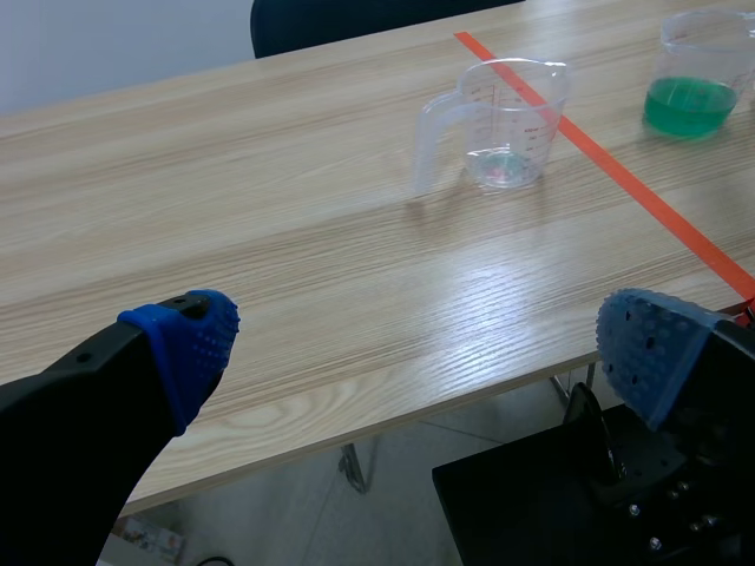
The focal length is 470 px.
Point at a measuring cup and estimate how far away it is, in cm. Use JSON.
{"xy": [507, 156], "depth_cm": 39.5}
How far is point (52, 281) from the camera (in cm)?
39.7
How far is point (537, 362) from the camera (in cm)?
30.6
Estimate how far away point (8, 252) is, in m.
0.425
